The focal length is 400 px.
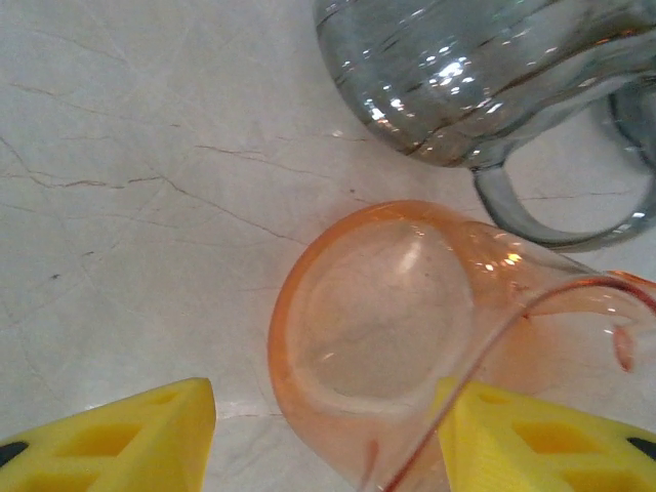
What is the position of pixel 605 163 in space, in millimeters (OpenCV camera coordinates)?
(141, -42, 198)

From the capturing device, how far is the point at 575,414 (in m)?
0.070

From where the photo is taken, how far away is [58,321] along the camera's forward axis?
0.417 ft

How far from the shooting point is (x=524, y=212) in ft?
0.597

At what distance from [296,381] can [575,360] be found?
15.3 centimetres

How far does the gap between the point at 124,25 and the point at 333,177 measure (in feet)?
0.272

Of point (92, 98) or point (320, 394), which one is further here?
point (320, 394)

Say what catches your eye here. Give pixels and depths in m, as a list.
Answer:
- orange dripper (379, 318): 0.166 m

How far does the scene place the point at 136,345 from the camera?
136 millimetres

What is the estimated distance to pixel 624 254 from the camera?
0.696ft

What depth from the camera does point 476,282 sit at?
0.180 meters

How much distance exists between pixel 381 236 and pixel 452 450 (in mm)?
91

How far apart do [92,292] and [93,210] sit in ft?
0.087

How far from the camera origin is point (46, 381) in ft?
0.420

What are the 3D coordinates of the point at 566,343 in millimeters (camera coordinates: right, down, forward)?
(126, 50, 206)

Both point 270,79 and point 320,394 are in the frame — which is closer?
point 270,79

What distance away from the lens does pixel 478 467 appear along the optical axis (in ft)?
0.232

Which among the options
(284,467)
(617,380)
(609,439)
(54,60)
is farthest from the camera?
(617,380)
